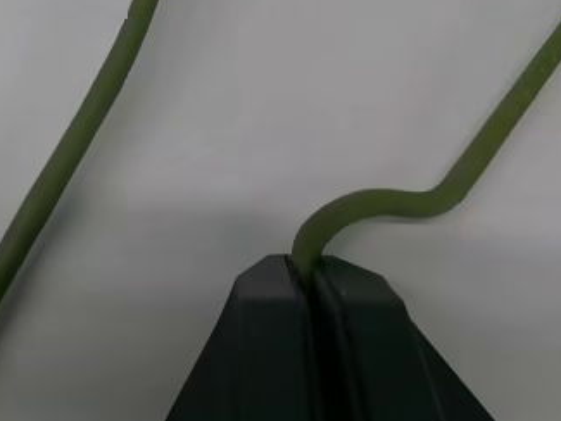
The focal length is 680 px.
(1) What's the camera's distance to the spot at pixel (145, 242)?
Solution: Approx. 4.1 inches.
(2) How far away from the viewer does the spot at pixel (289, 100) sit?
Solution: Approx. 4.7 inches.
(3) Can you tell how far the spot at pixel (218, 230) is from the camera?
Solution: Approx. 4.2 inches.
